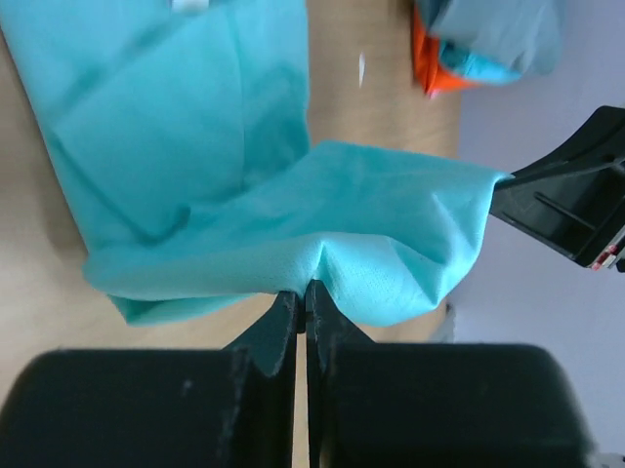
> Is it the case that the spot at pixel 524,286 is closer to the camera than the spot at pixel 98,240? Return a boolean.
False
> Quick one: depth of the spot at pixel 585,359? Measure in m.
0.701 m, roughly.
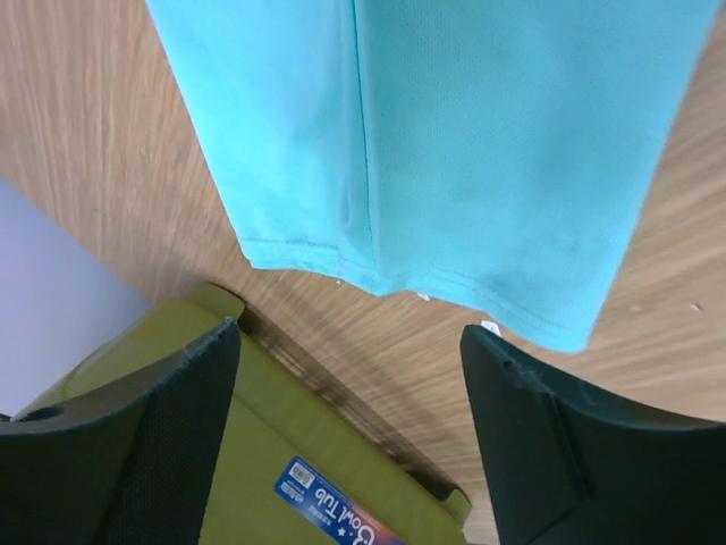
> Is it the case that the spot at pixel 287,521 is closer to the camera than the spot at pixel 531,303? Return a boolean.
False
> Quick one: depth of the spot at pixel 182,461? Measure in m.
0.098 m, roughly.
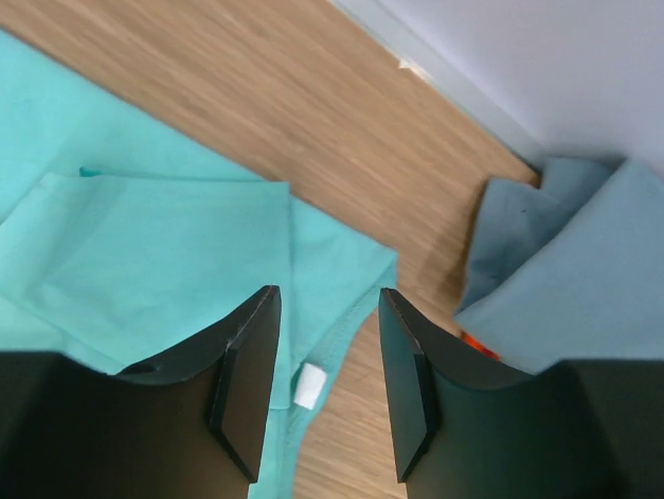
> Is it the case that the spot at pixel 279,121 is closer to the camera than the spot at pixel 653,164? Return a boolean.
True
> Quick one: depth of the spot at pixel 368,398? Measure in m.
0.295 m, roughly.
